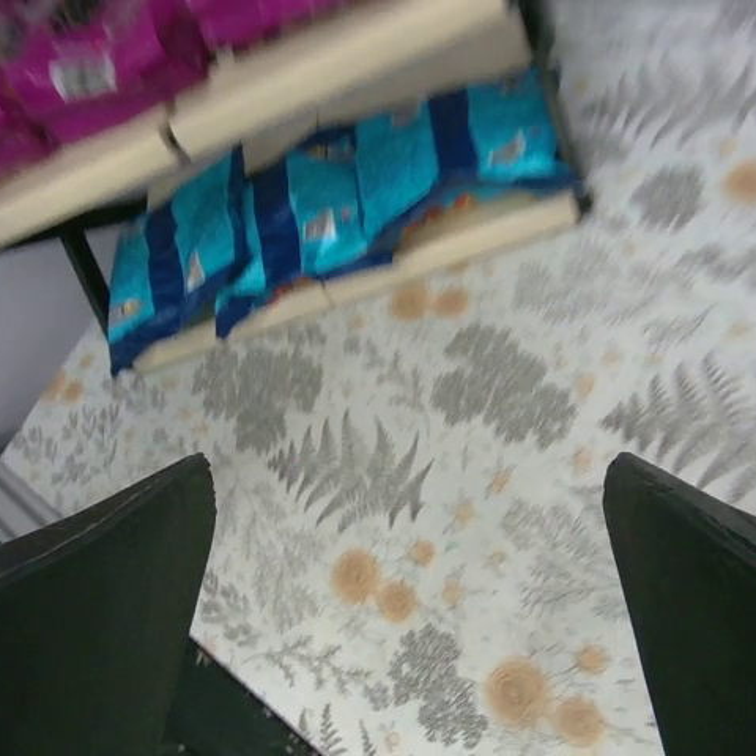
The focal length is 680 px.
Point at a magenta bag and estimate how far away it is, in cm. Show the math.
Pixel: (114, 55)
Endpoints: (10, 71), (205, 71)
Size in the image = 205 - 10 = 195 px
Real size ~ 13.5 cm
Depth = focal length * real size / size in the image = 680 * 13.5 / 195 = 47.1 cm
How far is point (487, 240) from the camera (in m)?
0.566
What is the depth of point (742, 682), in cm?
8.7
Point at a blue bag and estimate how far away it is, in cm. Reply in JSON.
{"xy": [185, 244], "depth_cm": 64.9}
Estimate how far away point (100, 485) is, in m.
0.669
